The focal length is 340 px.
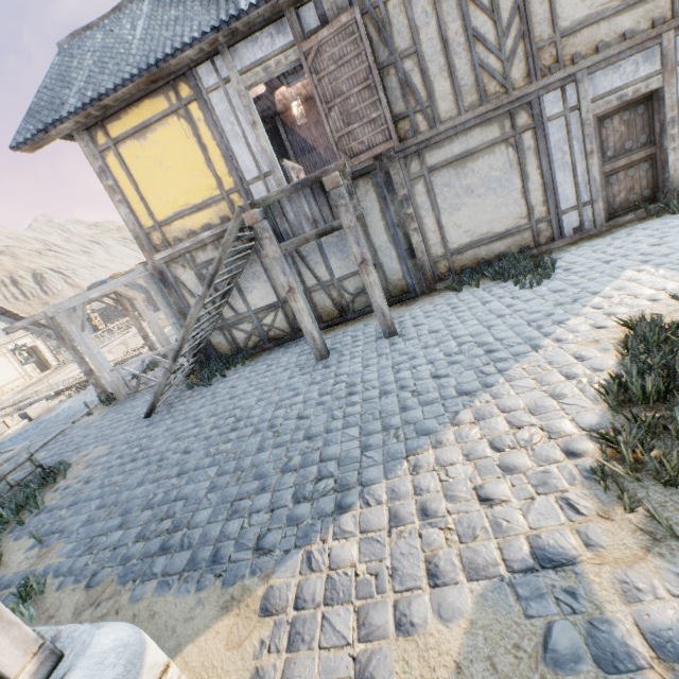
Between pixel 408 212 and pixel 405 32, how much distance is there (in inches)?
120

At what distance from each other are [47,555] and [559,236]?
394 inches

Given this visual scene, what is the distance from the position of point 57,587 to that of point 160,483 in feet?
4.54

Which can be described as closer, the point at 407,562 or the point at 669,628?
the point at 669,628

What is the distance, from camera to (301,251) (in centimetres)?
766

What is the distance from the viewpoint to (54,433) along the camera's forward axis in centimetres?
902

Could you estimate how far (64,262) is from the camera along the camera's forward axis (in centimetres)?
7050

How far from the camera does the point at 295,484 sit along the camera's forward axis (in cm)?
365

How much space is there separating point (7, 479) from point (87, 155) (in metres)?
6.54

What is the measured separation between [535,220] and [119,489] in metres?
8.95

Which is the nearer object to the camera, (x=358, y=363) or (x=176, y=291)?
(x=358, y=363)

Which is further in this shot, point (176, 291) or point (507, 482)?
point (176, 291)

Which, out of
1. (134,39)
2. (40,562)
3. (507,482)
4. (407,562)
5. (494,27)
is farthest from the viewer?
(134,39)

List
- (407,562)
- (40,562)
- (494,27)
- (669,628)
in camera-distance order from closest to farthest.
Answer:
(669,628) → (407,562) → (40,562) → (494,27)

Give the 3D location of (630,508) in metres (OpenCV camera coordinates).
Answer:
(1.85, 1.08, 2.16)

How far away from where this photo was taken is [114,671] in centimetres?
161

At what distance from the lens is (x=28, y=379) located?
2339cm

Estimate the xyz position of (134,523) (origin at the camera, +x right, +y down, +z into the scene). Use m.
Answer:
(-2.50, 2.24, 4.13)

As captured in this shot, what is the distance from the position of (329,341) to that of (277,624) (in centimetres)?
540

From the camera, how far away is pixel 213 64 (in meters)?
6.45

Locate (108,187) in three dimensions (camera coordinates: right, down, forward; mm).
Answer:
(-5082, -3353, 7477)

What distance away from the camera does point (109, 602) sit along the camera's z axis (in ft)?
10.4

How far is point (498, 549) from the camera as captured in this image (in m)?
2.29
